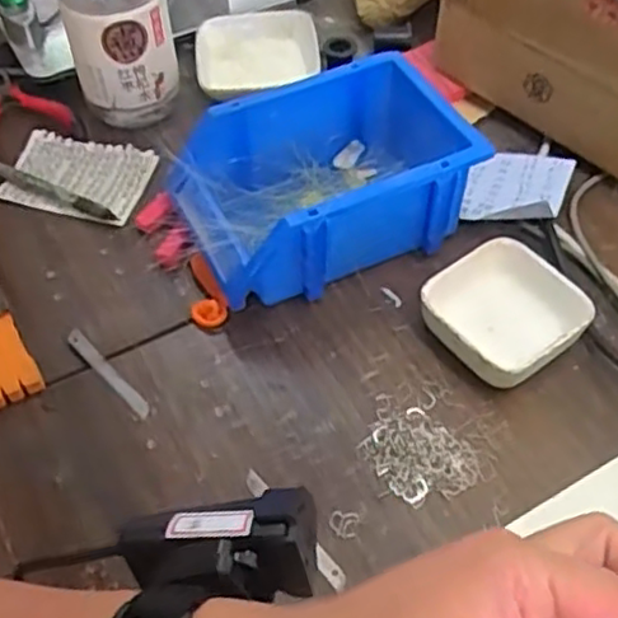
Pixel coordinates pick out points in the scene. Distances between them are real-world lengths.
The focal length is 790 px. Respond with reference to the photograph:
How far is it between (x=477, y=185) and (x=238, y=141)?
0.175 metres

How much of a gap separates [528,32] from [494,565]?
0.420 metres

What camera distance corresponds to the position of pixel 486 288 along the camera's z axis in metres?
0.517

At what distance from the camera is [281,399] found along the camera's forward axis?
477 millimetres

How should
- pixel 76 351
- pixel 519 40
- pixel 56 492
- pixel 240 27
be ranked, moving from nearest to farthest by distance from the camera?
pixel 56 492 → pixel 76 351 → pixel 519 40 → pixel 240 27

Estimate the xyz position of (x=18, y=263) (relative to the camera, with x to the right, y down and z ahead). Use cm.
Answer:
(-20.2, -3.1, 54.6)

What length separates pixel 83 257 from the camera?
547 millimetres

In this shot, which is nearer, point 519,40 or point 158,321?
point 158,321

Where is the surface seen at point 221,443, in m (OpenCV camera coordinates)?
(-0.051, 0.079, 0.461)

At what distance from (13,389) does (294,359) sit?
17.1cm

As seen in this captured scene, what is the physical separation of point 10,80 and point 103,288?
0.241 meters

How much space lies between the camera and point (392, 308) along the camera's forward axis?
1.709 feet

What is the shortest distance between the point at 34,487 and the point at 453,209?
0.309 meters

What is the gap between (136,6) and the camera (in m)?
0.556

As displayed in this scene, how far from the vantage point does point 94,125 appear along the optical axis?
2.060ft

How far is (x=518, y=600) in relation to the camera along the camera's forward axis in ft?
0.796

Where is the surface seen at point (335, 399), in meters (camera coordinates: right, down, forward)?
(0.016, 0.055, 0.479)

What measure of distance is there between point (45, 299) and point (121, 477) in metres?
0.146

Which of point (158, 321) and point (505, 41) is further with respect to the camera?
point (505, 41)

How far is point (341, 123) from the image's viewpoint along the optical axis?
1.900 ft

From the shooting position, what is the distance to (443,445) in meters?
0.453

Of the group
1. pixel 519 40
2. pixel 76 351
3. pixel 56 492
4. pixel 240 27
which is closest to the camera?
pixel 56 492

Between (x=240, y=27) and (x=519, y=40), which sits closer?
(x=519, y=40)
